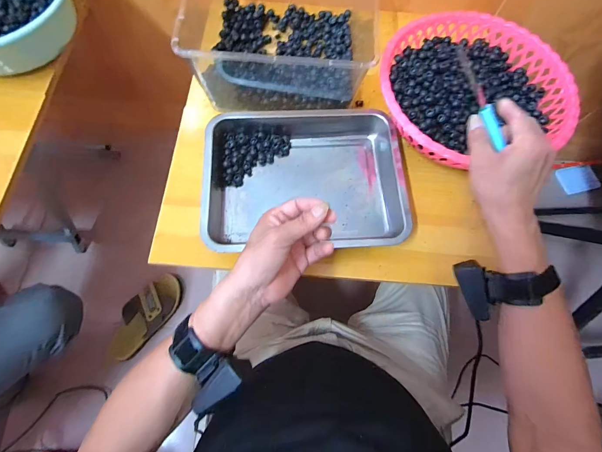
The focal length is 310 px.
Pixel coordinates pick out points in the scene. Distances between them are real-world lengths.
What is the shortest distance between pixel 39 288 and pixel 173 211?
0.331m

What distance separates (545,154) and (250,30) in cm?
57.2

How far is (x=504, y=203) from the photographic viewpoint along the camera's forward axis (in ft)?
1.127

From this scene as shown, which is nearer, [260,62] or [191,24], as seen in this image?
[260,62]

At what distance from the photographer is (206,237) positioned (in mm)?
451

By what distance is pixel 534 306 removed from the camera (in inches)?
13.35

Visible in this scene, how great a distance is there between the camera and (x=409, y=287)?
2.179 ft

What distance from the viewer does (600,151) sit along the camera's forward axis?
3.719ft

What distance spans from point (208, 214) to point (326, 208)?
0.211m

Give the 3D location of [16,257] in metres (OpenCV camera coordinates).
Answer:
(-0.897, 0.101, 0.975)

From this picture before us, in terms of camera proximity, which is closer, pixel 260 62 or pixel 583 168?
pixel 260 62

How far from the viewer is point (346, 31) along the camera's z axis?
0.620m

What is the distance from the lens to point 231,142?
21.01 inches

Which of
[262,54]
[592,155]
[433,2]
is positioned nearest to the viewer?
[262,54]

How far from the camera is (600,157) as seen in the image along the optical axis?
113.8cm

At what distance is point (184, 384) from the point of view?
0.331 metres

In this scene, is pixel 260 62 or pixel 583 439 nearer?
pixel 583 439

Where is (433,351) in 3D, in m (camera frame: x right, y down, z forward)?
(0.230, 0.219, 0.541)

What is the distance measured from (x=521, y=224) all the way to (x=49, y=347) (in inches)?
32.14

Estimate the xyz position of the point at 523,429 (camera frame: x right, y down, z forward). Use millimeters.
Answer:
(241, 221, 336)

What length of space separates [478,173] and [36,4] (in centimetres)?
86.1

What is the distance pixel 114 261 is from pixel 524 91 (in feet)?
3.950

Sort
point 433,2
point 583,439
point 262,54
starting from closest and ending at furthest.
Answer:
1. point 583,439
2. point 262,54
3. point 433,2
